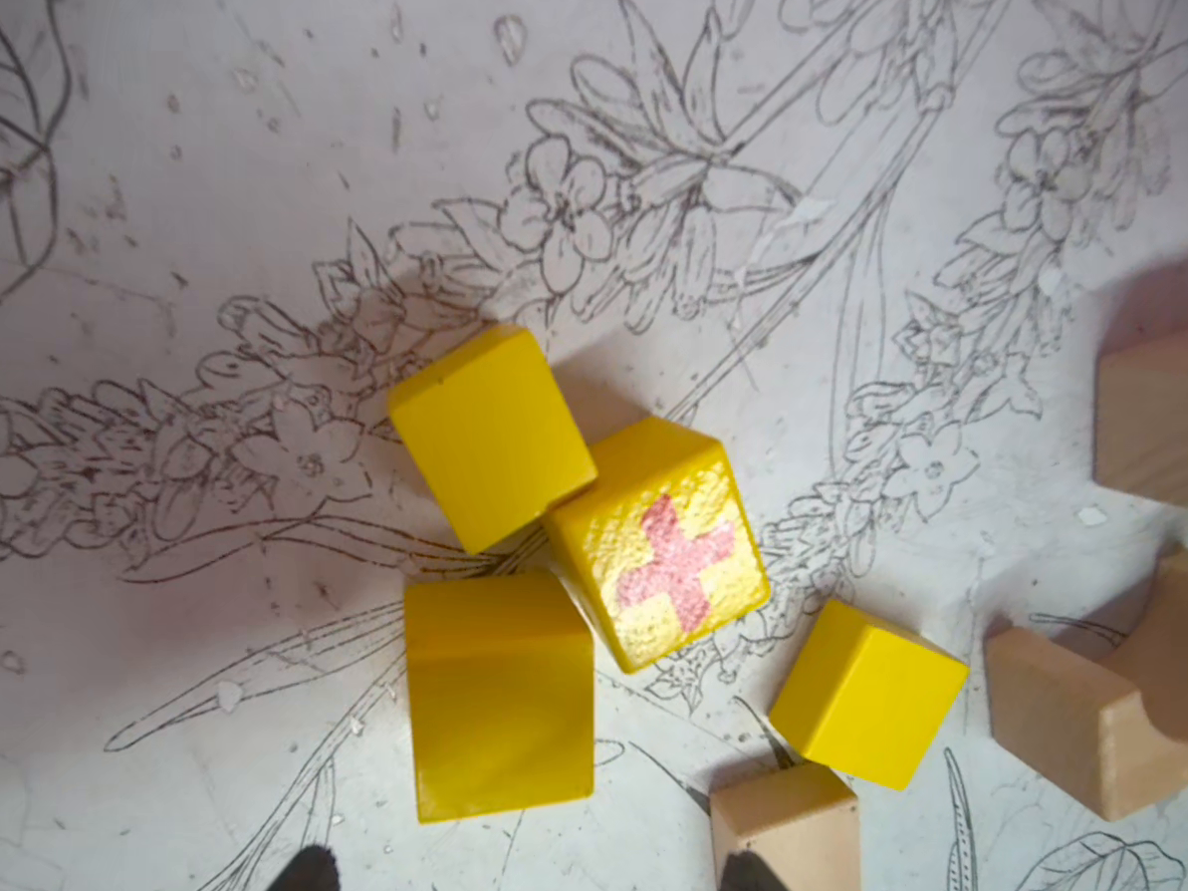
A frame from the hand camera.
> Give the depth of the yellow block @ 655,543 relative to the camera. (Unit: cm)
10.7
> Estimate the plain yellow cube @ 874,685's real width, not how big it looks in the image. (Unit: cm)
3.3
